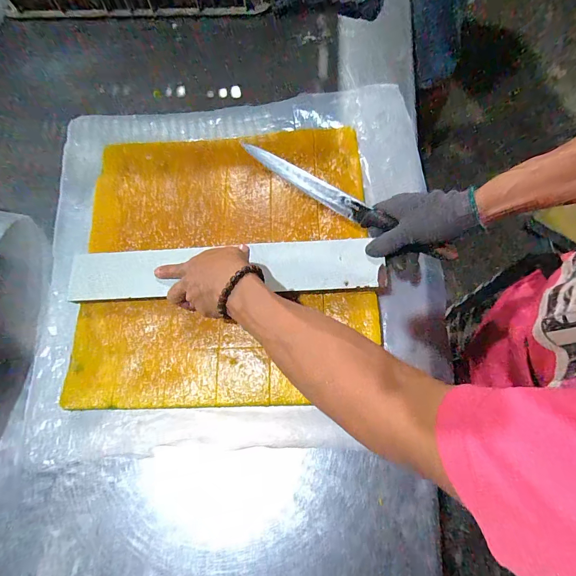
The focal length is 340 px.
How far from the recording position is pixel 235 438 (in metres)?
0.448

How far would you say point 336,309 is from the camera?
18.30 inches

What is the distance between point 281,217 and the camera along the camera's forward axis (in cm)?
51.4

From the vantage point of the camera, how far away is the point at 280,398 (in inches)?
17.26

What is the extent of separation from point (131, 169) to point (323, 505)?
1.915 feet

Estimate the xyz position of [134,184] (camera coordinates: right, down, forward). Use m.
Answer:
(-0.255, -0.173, 0.558)

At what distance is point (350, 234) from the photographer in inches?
19.64

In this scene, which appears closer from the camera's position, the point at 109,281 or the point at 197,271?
the point at 197,271

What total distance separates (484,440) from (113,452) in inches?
18.54

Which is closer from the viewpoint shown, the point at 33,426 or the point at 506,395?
the point at 506,395

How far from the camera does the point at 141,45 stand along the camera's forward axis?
2.210 ft

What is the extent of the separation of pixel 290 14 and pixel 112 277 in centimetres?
65.0

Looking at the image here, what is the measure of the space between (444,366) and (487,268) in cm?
16.0

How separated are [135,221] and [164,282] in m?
0.137

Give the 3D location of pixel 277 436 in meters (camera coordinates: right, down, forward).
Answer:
(-0.014, 0.197, 0.447)

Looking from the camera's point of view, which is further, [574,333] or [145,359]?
[145,359]

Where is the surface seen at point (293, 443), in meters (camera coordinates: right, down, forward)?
(0.007, 0.207, 0.444)

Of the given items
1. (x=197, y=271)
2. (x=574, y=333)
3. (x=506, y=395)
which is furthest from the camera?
(x=197, y=271)

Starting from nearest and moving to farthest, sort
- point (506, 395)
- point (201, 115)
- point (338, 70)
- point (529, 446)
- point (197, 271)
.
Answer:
point (529, 446) < point (506, 395) < point (197, 271) < point (201, 115) < point (338, 70)

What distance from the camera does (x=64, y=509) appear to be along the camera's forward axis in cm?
45.6

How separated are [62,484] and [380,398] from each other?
0.476 m

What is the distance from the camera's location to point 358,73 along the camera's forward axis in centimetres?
77.6

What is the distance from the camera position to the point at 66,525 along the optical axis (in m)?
0.451
